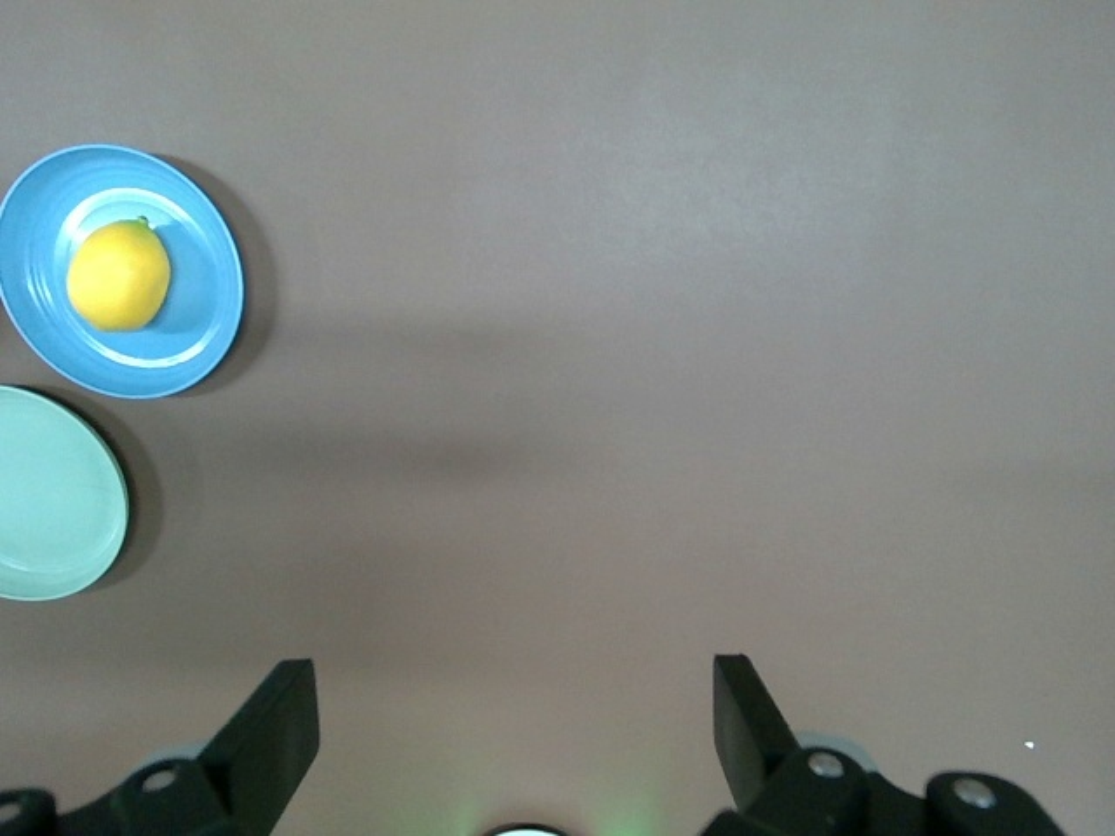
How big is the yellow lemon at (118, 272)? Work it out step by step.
Physical size ≈ 8.3 cm
Endpoints: (118, 222), (118, 331)
Size in the image = 331 - 222 = 109 px
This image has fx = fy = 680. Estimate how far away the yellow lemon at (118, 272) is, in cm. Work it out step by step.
Distance from the camera = focal length × physical size / size in the image = 680 × 8.3 / 109 = 51.8 cm
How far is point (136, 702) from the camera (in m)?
0.660
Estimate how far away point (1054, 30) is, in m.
0.497
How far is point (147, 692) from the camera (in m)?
0.657
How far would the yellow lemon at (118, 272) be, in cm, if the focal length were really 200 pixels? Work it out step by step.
Distance from the camera = focal length × physical size / size in the image = 200 × 8.3 / 109 = 15.2 cm
